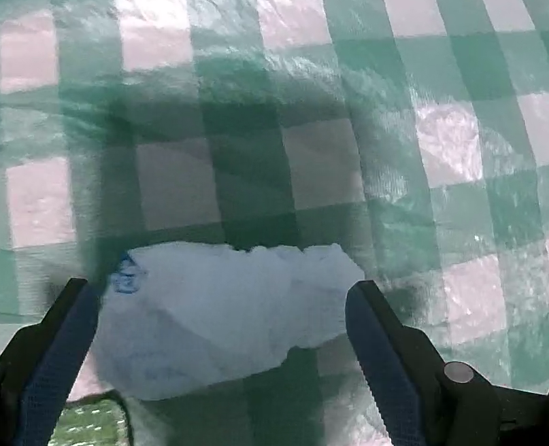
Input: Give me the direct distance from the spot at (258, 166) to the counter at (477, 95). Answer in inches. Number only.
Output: 4.3
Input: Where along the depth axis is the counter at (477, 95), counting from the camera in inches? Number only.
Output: 6.9
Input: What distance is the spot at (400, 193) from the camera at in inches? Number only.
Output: 6.7
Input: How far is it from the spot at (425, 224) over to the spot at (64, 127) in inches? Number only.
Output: 6.2
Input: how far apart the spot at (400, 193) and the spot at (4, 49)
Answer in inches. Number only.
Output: 7.4
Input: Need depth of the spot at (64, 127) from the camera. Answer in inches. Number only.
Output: 6.1
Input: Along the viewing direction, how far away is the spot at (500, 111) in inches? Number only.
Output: 6.9
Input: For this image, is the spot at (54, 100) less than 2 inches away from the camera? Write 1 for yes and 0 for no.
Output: 0
